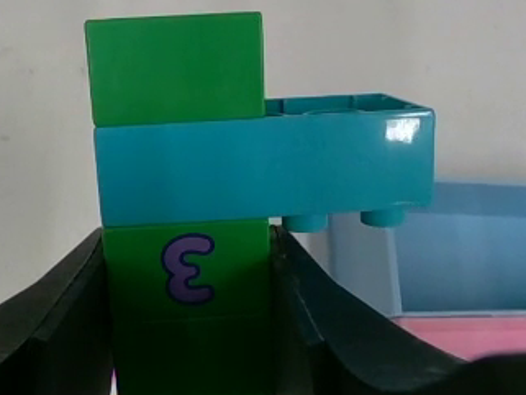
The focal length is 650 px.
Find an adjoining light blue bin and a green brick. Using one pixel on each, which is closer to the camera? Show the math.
Adjoining light blue bin: at (494, 248), depth: about 42.7 cm
Green brick: at (184, 68), depth: about 11.9 cm
Compare the depths: 11.9 < 42.7
Answer: green brick
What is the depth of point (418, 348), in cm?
8.0
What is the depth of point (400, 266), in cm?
40.6
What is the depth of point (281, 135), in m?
0.122
